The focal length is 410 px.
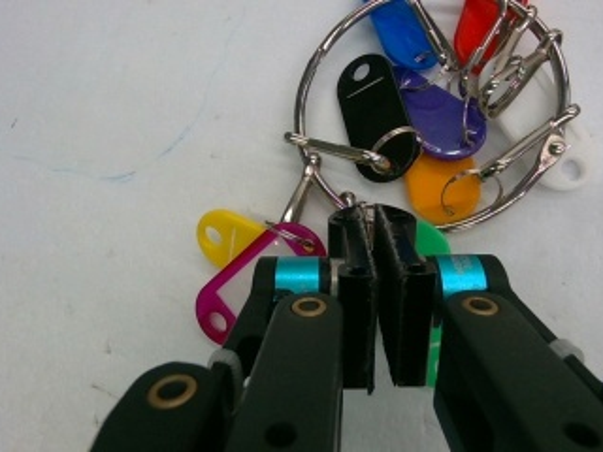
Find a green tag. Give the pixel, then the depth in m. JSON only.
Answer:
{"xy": [432, 243], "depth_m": 0.109}

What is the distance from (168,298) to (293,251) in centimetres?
4.9

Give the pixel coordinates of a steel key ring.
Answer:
(332, 57)

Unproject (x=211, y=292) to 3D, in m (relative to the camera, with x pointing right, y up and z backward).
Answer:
(-0.028, -0.021, -0.130)

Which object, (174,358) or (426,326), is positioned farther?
(174,358)

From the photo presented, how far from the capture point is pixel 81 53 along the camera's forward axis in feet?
0.581

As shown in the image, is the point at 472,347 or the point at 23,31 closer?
the point at 472,347

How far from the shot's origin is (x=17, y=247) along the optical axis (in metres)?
0.153

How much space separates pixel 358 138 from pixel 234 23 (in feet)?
0.254

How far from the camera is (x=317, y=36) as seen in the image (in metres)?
0.158

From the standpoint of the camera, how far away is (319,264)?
0.087 metres

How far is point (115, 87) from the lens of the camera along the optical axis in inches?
6.61

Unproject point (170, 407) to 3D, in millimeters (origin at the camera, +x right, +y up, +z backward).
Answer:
(-16, -23, -52)

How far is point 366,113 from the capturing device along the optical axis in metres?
0.135

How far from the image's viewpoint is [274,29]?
162mm

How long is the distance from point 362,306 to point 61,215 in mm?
125

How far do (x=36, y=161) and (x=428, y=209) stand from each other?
0.487ft

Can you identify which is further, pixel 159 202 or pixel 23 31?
pixel 23 31

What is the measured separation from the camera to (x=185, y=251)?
5.53 inches
